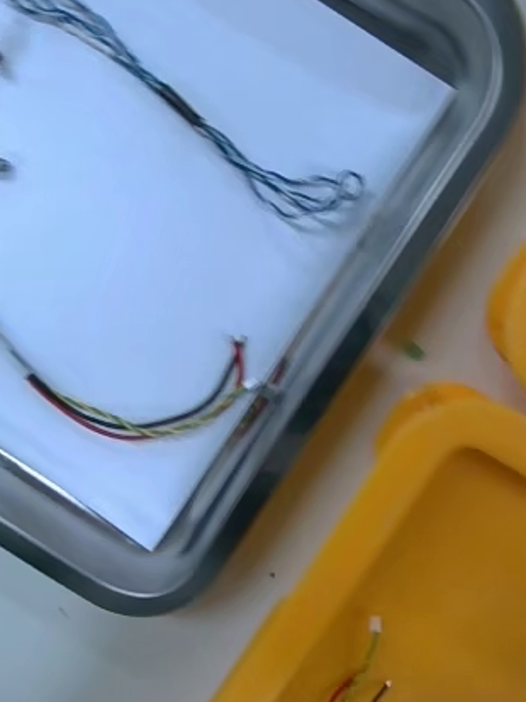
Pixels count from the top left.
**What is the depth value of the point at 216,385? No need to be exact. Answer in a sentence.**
It's roughly 0.27 meters from the lens.

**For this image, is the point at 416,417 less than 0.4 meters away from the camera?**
Yes

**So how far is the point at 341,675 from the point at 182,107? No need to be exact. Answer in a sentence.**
It's about 0.24 meters.

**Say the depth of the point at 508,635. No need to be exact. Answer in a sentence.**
The point at 508,635 sits about 0.27 meters away.

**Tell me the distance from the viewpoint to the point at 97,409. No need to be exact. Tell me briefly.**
0.27 meters from the camera.

